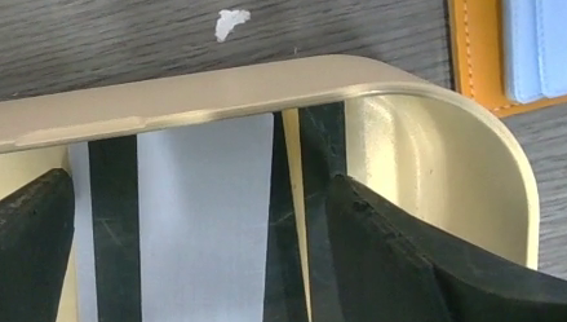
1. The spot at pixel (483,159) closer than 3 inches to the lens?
No
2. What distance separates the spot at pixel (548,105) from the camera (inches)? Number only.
6.8
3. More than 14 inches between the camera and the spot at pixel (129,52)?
No
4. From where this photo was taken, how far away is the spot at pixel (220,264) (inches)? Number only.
6.4
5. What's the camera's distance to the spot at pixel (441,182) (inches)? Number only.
6.5
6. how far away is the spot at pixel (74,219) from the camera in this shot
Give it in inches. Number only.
5.9
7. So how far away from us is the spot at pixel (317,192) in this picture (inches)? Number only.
6.3
